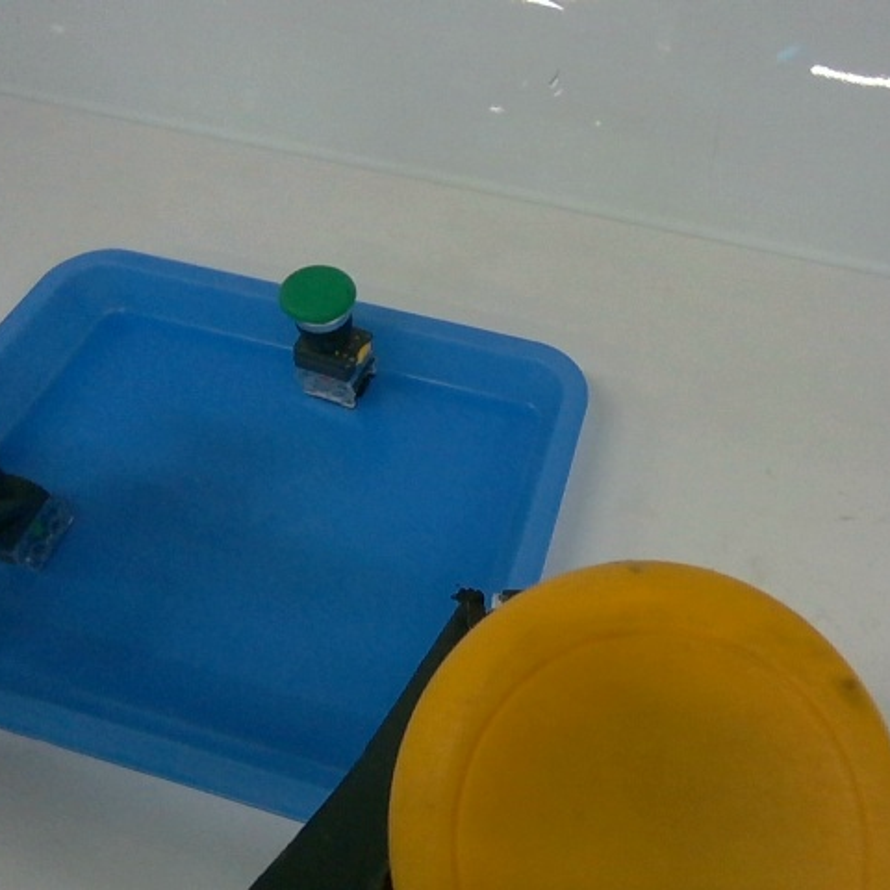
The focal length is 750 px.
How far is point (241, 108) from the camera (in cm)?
56.1
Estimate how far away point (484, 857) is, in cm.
6.1
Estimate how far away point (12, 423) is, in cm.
40.5
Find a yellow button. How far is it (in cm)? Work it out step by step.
Position in the image: (649, 733)
Edge pixels: (408, 725), (887, 725)
Apparent size = 887 − 408 = 479 px
Actual size ≈ 4.2 cm
Distance from the camera = focal length × actual size / apparent size = 750 × 4.2 / 479 = 6.6 cm
